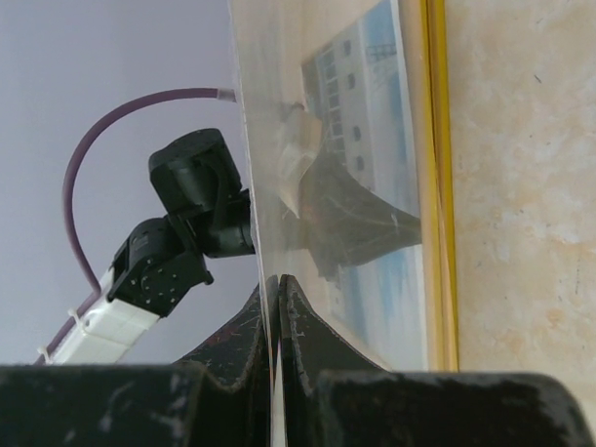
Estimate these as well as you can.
- What's the z-distance of point 537,244 from the camera?
- ~0.277 m
- Please tell me the depth of point 474,24 as seen from the camera.
- ~0.299 m
- Does point 14,310 lie beyond 0.4 m of the camera?
- yes
- Need the closer of point 595,148 and point 100,307 to the camera.
- point 595,148
- How far is point 128,124 from me, looking through this camera?
- ~0.772 m
